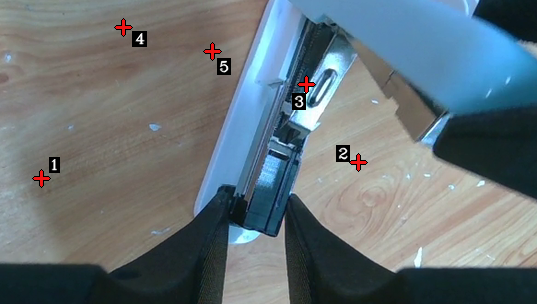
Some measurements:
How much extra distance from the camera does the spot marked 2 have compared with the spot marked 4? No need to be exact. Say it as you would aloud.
five centimetres
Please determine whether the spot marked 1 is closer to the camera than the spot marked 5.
yes
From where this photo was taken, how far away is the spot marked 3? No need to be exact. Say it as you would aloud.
thirteen centimetres
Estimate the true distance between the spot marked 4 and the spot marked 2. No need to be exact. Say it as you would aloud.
twelve centimetres
